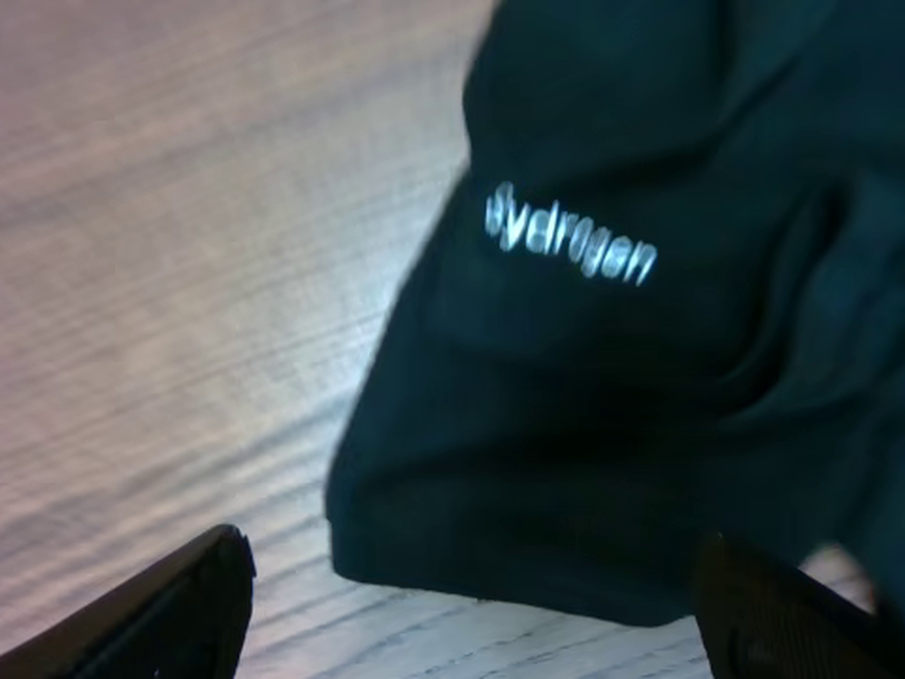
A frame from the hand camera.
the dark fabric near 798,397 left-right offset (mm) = right 75
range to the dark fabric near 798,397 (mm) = 140
